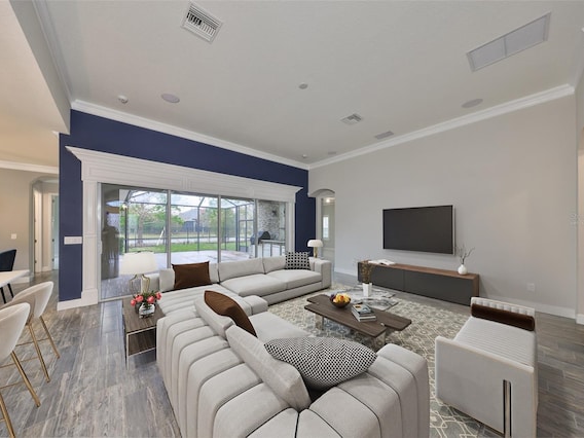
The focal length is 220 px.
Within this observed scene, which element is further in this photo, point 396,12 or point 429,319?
point 429,319

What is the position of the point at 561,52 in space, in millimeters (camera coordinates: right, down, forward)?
(3051, -1894, 2732)

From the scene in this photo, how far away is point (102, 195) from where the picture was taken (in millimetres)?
3704

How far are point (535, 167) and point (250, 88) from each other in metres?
4.50

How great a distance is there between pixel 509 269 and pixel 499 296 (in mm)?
488

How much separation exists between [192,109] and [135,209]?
219 cm

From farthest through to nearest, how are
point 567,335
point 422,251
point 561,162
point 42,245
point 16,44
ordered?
point 42,245 → point 422,251 → point 561,162 → point 567,335 → point 16,44

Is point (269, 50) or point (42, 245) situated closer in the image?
point (269, 50)

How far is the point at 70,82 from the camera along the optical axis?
112 inches

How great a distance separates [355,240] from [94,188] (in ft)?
18.4

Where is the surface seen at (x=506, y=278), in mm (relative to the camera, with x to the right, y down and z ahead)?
(3497, 970, 3889)

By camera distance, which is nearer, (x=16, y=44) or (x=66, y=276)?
(x=16, y=44)

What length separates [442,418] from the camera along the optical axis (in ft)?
5.33

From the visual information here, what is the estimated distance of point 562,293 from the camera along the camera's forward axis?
347cm

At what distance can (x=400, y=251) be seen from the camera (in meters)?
5.10

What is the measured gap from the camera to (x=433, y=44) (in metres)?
2.49

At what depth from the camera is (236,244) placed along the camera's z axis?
220 inches

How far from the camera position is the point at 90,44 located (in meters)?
2.24

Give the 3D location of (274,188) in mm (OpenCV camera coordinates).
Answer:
(-537, -844, 6106)

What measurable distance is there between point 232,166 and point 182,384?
469 centimetres

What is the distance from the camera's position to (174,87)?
3.03 meters

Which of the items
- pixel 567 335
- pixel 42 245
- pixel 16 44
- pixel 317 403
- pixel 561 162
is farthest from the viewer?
pixel 42 245

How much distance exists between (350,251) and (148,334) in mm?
4825
